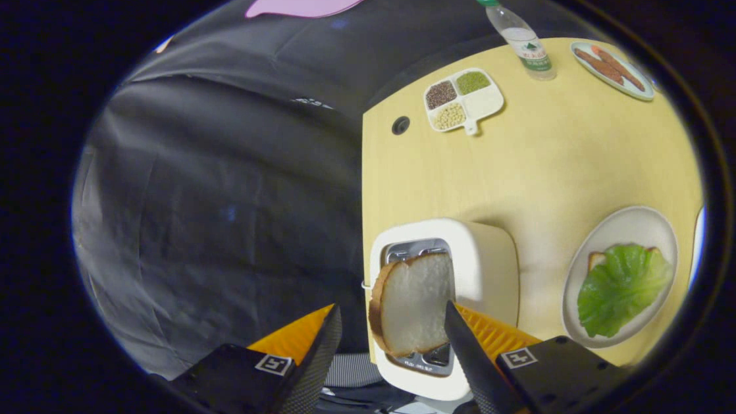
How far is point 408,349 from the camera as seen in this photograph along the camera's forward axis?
116mm

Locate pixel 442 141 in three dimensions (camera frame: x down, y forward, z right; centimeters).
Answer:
(-14.6, 37.6, 13.6)

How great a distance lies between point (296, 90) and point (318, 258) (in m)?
0.619

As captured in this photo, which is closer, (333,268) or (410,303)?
(410,303)

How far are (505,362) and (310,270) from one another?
63.0 centimetres

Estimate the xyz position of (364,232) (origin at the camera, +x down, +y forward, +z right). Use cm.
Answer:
(6.8, 49.8, -0.9)

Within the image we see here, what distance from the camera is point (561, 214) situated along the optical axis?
0.199 meters

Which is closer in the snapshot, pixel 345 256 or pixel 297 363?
pixel 297 363

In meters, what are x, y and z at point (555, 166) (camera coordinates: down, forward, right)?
(-0.075, 0.213, 0.256)

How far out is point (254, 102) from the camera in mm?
539

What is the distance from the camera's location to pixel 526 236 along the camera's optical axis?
0.233 m

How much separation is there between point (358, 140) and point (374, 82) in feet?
0.800

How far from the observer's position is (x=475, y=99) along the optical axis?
0.318m

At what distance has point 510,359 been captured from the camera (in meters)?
0.050

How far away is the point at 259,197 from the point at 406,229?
50.1cm

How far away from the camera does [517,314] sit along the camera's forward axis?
0.202 m

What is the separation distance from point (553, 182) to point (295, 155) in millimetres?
655

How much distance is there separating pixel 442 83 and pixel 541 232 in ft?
1.311

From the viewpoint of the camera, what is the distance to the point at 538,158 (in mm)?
234

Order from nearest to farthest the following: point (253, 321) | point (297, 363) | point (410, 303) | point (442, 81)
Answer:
point (297, 363), point (410, 303), point (442, 81), point (253, 321)

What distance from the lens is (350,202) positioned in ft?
2.398

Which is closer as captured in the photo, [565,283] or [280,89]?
[565,283]

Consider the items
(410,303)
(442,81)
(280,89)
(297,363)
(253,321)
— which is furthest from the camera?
(280,89)
